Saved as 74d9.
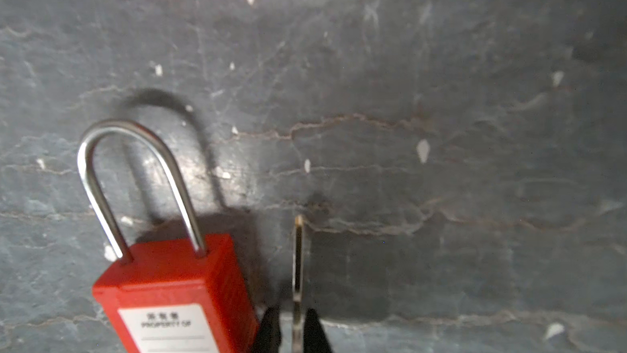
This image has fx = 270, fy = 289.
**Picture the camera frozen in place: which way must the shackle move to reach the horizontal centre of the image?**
Right

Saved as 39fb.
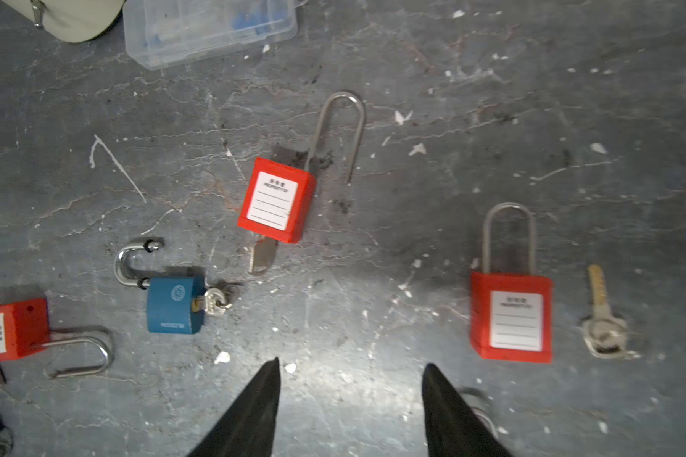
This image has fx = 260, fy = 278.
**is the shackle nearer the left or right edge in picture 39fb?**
Right

